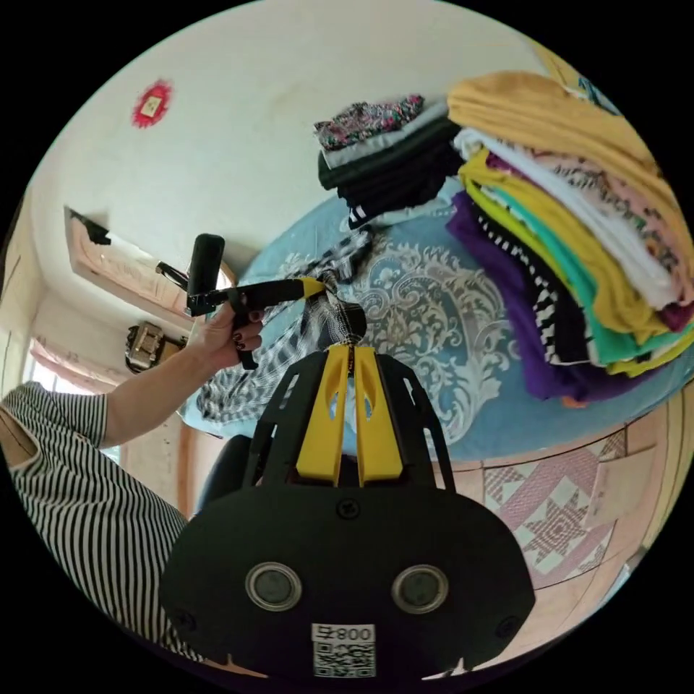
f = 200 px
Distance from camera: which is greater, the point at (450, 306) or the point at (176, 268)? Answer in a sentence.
From the camera's viewpoint, the farther of the point at (450, 306) and the point at (176, 268) is the point at (176, 268).

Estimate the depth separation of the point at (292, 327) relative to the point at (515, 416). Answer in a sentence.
The range offset of the point at (292, 327) beyond the point at (515, 416) is 33.6 cm.

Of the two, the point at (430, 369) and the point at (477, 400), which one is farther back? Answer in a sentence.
Between the point at (430, 369) and the point at (477, 400), the object deeper in the scene is the point at (430, 369).

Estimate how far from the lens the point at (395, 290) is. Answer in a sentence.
Seen from the camera, the point at (395, 290) lies at a depth of 36.9 cm.

